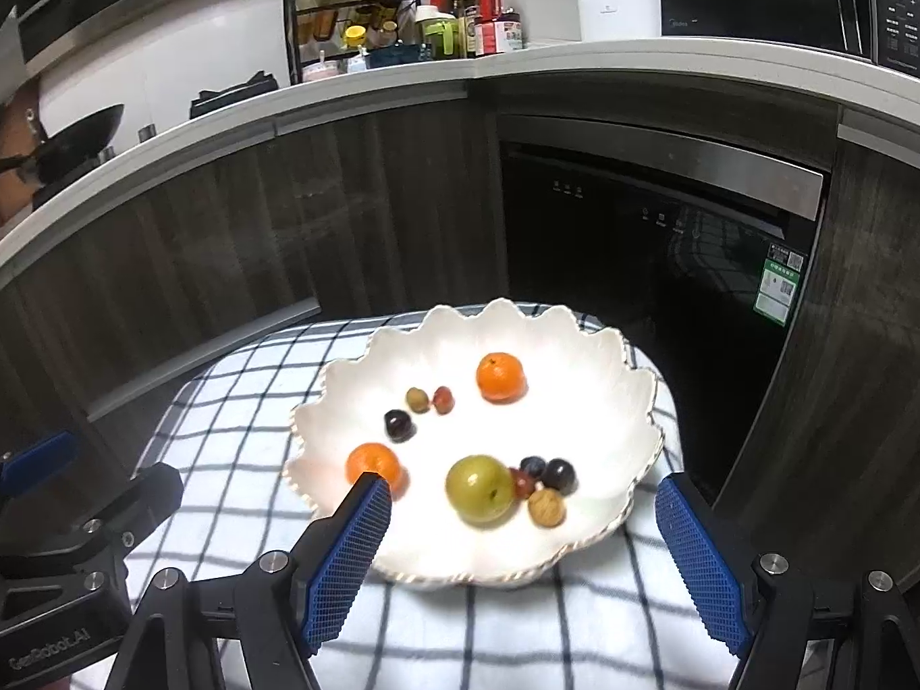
### Looking at the picture, what's the actual width of the green-yellow round fruit? In inches, please. Leave out the unit.
1.8

### Let me know the depth of the built-in oven at x=680, y=239. In inches, please. Leave out the unit.
18.9

### the white scalloped bowl vs the green-yellow round fruit, which is further away
white scalloped bowl

